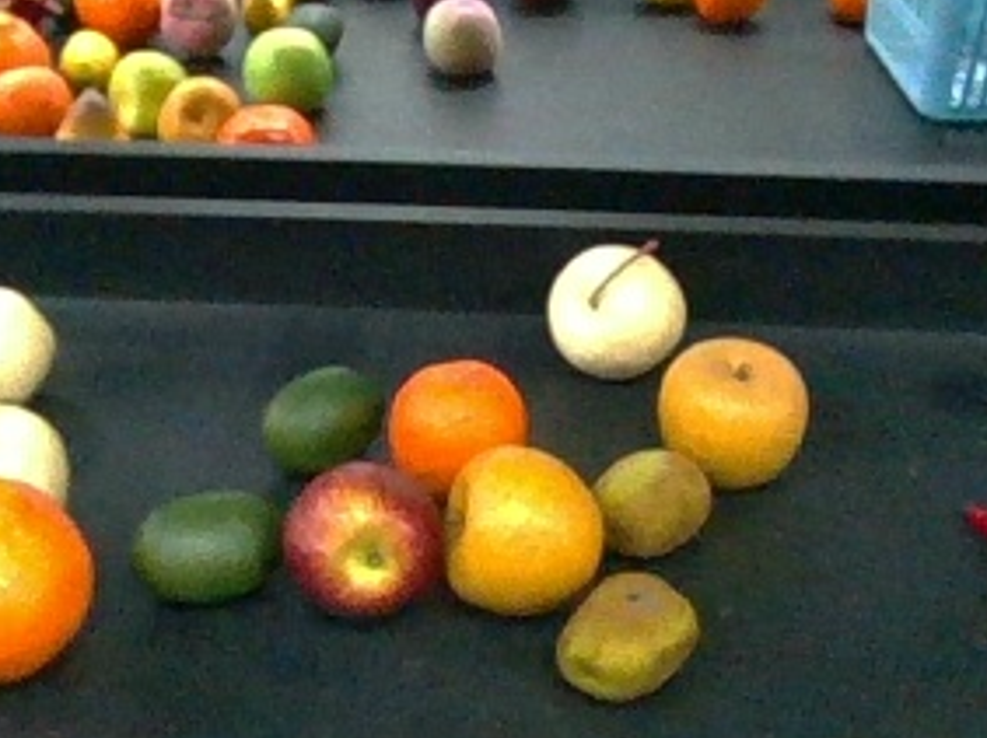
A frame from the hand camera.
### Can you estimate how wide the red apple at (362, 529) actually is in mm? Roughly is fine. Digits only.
79

